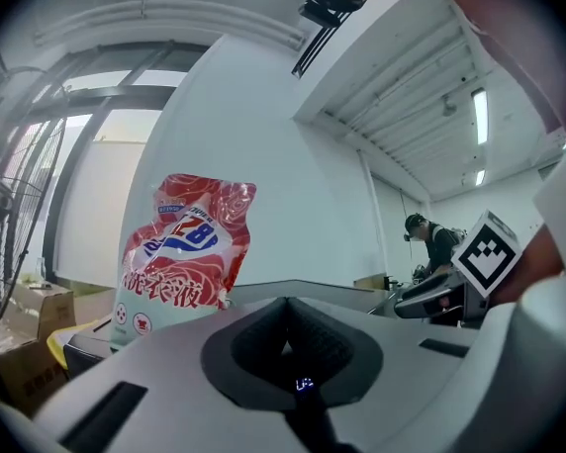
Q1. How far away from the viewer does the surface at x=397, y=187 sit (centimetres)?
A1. 299.1 centimetres

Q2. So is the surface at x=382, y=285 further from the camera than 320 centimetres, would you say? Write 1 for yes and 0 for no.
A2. 0

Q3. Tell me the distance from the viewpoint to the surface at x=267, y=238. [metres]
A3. 1.020 metres

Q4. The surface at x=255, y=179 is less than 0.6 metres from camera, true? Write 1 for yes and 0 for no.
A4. 0

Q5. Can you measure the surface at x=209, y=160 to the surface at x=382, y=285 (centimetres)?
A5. 213.4 centimetres

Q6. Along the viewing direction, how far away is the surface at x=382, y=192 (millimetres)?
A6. 2501 millimetres

